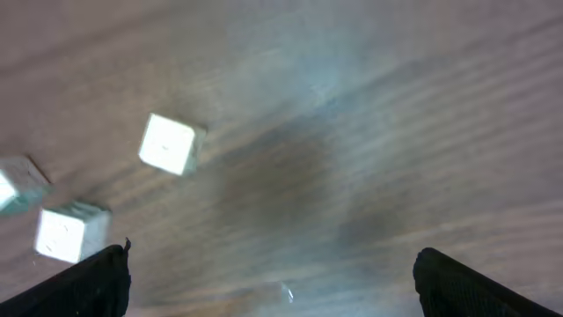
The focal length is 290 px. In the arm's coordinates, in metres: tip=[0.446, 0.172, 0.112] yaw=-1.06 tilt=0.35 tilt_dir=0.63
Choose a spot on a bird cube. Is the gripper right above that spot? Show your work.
Bird cube: pixel (24, 184)
Spot straight below the gripper: (286, 192)
Error right in the image: about -0.189 m
Error up in the image: about 0.006 m
Image right, in the arm's axes = (cos(yaw), sin(yaw)) = (cos(-1.06), sin(-1.06)) = (0.489, -0.872)
Image up, in the arm's axes = (-sin(yaw), cos(yaw)) = (0.872, 0.489)
Move = error right * image right + error up * image up = -0.189 * (0.489, -0.872) + 0.006 * (0.872, 0.489) = (-0.087, 0.168) m
New position = tip + move = (0.446, 0.172) + (-0.087, 0.168) = (0.359, 0.340) m
Length of the move = sqrt((-0.087)^2 + 0.168^2) = 0.189 m
Lined up (within 0.02 m)? 0.189 >= 0.02, so no
